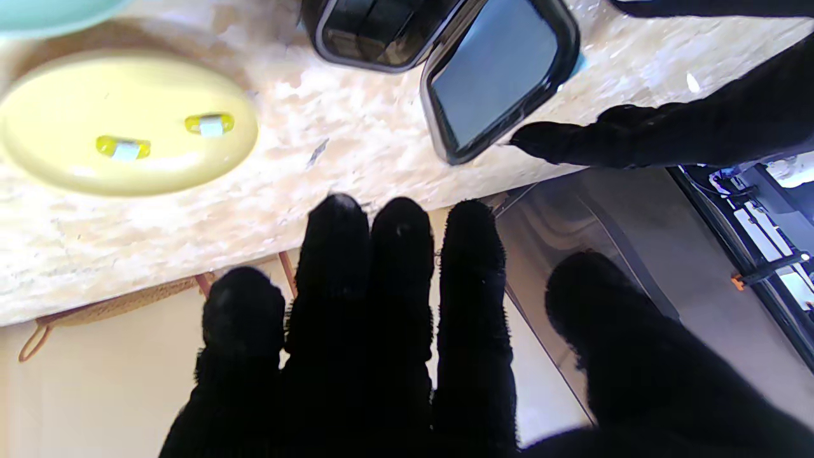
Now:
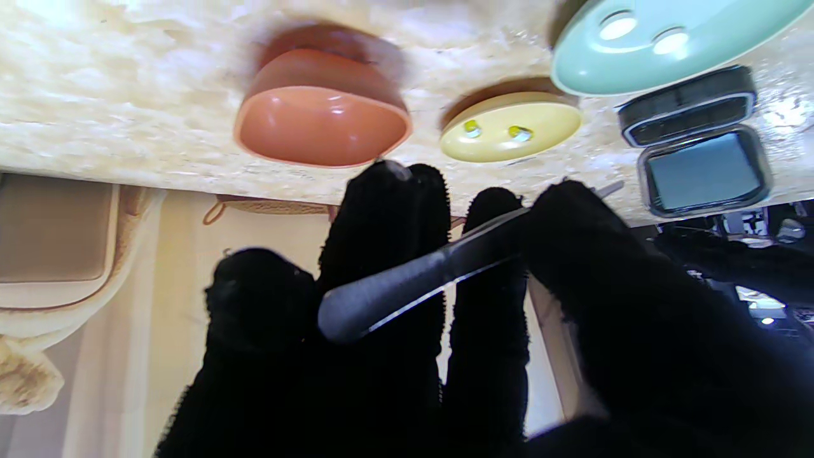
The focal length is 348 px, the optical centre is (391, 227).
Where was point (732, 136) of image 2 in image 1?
out of view
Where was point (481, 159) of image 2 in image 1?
[197, 178]
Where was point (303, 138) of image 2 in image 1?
out of view
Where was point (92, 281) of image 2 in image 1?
out of view
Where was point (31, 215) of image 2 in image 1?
out of view
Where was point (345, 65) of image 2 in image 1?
out of view
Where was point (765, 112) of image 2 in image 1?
out of view
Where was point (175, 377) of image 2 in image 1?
out of view
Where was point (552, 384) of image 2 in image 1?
[559, 388]
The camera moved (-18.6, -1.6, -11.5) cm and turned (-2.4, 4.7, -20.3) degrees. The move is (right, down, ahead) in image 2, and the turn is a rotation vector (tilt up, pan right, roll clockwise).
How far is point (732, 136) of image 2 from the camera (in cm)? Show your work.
Match in image 1: out of view, so can't triangulate
Depth ≈ 25.4 cm
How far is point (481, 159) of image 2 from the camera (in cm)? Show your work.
Match in image 1: (197, 178)
Lens distortion: small
Without the rotation = (197, 178) rotated by (2.4, -4.7, 20.3) degrees = (190, 87)
Disparity in x = 190 - 481 = -291 px
Pixels from centre = 190 - 391 = -201 px
Depth = (focal length · move right - pixels from centre · move ahead) / disparity = (348 · (-18.6) - (-201) · (-11.5)) / (-291) = (-6472.8 - 2311.5) / (-291) = -8784.3 / (-291) = 30.2 cm
